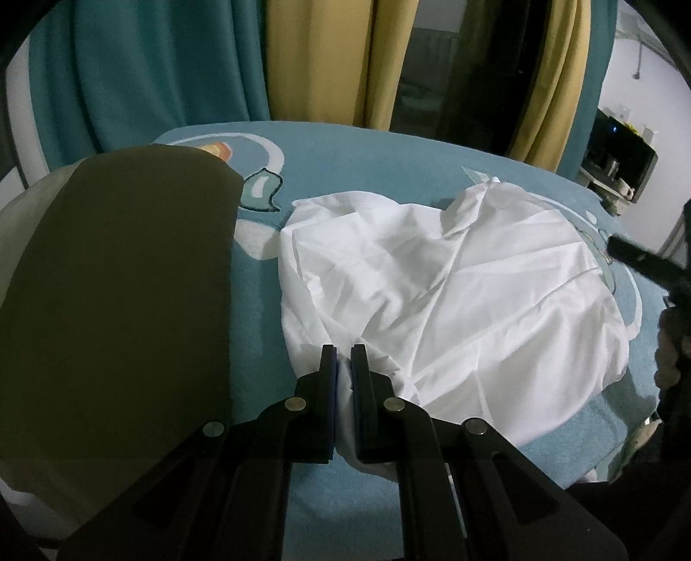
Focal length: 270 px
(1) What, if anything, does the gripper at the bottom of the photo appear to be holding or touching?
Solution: A crumpled white cloth
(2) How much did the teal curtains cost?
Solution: The price of the teal curtains cannot be determined from the photo.
(3) How far into the scene is the point at 524,373, counting from the camera, in meters? No need to be exact.
Solution: 0.15
(4) How far back from the lens is the spot seen at 367,172, in meters? No need to be exact.
Solution: 0.33
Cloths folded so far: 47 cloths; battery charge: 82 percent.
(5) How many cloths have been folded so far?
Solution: So far, 47 cloths have been folded.
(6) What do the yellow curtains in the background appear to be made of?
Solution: Woven fabric
